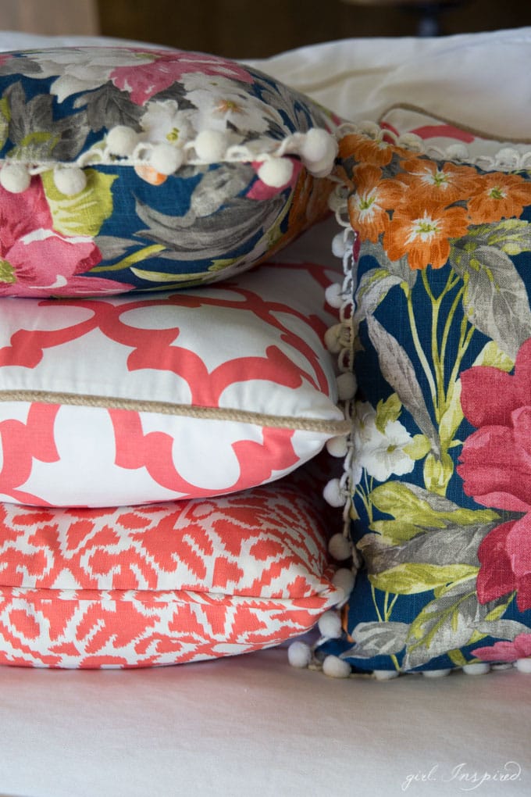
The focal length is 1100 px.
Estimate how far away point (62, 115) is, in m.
0.763
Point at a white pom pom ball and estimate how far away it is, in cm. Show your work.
Pixel: (318, 151)
Opposite edges: (317, 127), (321, 176)
Span in pixels = √((321 − 317)² + (176 − 127)²) = 49 px
True span ≈ 3.4 cm
Depth = focal length × true span ÷ span in pixels = 1100 × 3.4 ÷ 49 = 76.3 cm
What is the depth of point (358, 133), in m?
0.886
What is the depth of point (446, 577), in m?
0.827
